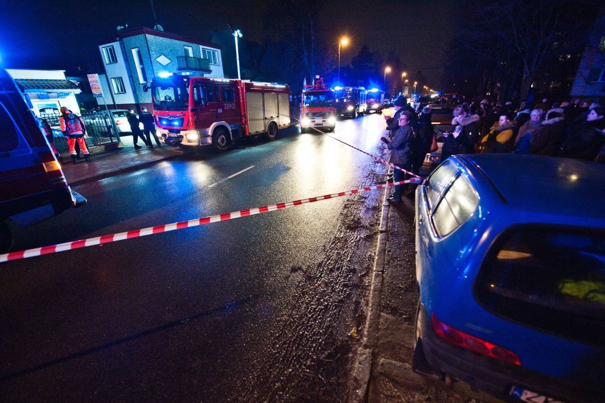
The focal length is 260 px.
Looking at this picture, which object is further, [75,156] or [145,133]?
[145,133]

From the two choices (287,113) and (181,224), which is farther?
(287,113)

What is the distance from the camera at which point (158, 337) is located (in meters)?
2.55

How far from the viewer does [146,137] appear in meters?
11.7

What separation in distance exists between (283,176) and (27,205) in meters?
5.19

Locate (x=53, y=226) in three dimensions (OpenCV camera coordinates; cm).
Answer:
(-466, 46, 485)

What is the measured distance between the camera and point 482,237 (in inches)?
59.4

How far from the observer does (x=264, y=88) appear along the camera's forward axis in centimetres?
1327

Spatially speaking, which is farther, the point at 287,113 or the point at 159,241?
the point at 287,113

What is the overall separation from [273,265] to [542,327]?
9.14 ft

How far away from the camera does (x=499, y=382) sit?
154 cm

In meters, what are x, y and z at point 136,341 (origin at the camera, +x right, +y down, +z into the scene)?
(-1.60, 1.36, 2.51)

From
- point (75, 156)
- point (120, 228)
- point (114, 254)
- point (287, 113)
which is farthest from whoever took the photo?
point (287, 113)

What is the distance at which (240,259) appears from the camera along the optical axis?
12.3ft

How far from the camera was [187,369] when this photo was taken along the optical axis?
223 cm

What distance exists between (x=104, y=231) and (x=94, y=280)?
1.51 meters

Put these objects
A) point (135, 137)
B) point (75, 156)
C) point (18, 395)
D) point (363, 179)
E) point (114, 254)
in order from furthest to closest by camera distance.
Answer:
point (135, 137) → point (75, 156) → point (363, 179) → point (114, 254) → point (18, 395)

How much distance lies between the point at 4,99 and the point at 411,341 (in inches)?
237

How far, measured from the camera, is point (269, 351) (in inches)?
93.1

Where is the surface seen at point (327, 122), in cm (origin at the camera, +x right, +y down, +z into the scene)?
(158, -499, 1628)

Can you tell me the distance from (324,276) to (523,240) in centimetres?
215

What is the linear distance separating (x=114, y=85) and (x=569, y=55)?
161ft

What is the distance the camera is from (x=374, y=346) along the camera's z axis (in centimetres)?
237
